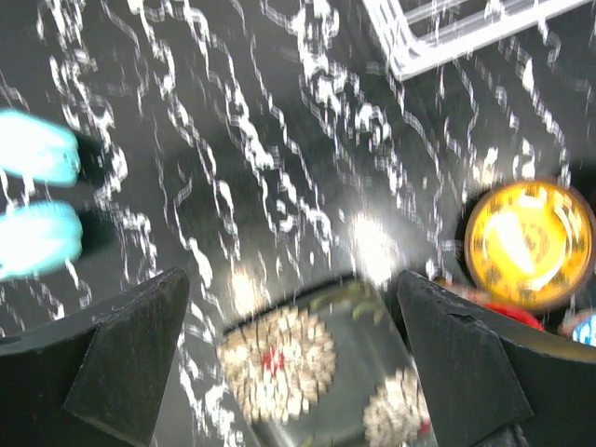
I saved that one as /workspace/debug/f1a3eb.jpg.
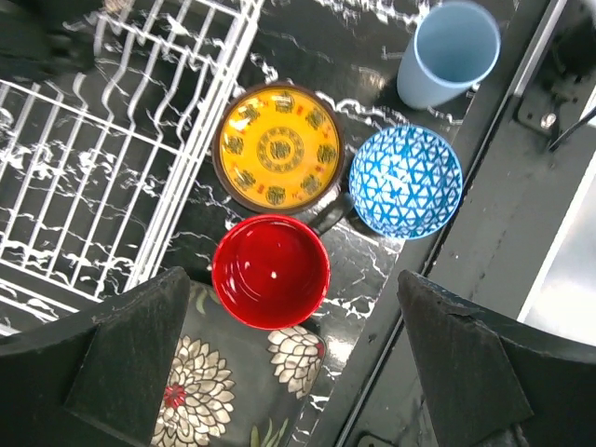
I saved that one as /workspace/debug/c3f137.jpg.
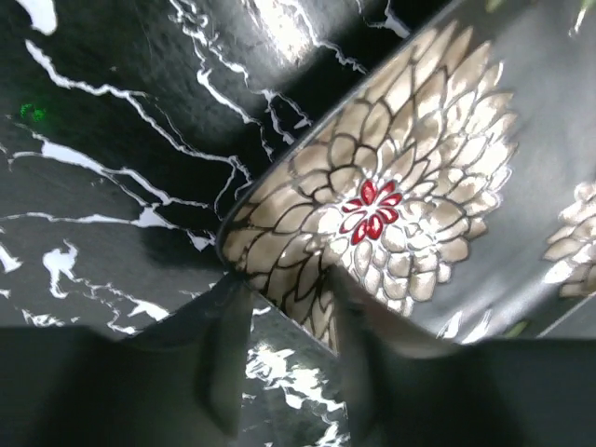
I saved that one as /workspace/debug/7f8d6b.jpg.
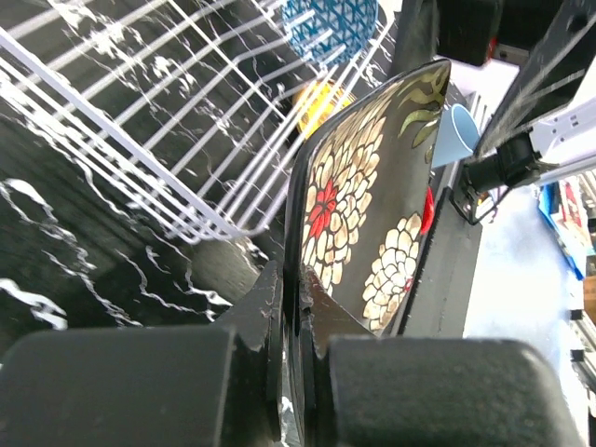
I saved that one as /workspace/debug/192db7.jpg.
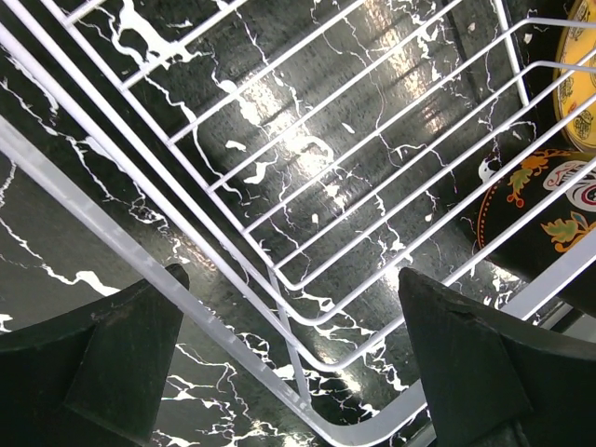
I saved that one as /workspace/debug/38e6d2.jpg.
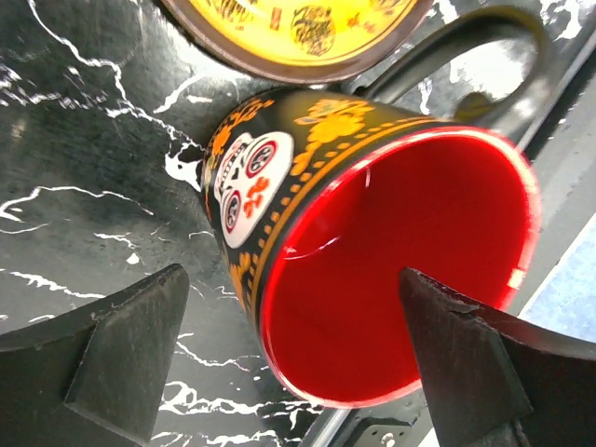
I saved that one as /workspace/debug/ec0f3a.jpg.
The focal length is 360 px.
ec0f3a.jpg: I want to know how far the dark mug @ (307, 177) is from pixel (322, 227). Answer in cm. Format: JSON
{"result_cm": 11.9}

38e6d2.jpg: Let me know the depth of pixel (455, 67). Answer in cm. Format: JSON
{"result_cm": 23.2}

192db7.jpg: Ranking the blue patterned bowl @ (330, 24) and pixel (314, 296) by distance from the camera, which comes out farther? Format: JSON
{"result": "blue patterned bowl @ (330, 24)"}

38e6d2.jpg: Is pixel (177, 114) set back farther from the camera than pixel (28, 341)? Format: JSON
{"result": true}

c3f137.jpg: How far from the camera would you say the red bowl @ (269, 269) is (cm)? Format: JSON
{"result_cm": 41.6}

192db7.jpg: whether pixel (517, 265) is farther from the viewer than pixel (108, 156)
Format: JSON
{"result": true}

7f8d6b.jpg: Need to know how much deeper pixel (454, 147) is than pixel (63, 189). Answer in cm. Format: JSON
{"result_cm": 2.7}

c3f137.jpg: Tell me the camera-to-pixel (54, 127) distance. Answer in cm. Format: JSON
{"result_cm": 42.8}

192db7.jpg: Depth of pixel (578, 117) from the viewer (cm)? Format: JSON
{"result_cm": 52.9}

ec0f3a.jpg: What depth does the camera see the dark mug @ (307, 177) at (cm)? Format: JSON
{"result_cm": 9.7}

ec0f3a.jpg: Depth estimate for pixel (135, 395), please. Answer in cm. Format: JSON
{"result_cm": 10.0}

